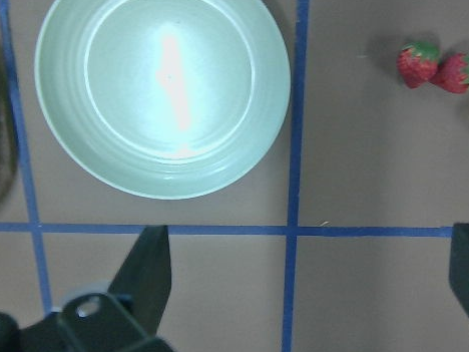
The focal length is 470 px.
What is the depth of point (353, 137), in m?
0.405
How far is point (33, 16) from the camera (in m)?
0.373
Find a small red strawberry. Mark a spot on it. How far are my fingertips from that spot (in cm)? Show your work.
Where the fingertips would meet: at (309, 234), depth ≈ 15.9 cm
Small red strawberry: at (418, 64), depth ≈ 35.5 cm
Forward = object depth - fingertip depth = 35.5 - 15.9 = 19.6 cm
Right of the fingertips ≈ 9.7 cm
Down from the fingertips ≈ -8.1 cm
Total distance = √(forward² + right² + down²) = √(19.6² + 9.7² + (-8.1)²) = 23.3 cm
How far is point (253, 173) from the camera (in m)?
0.417
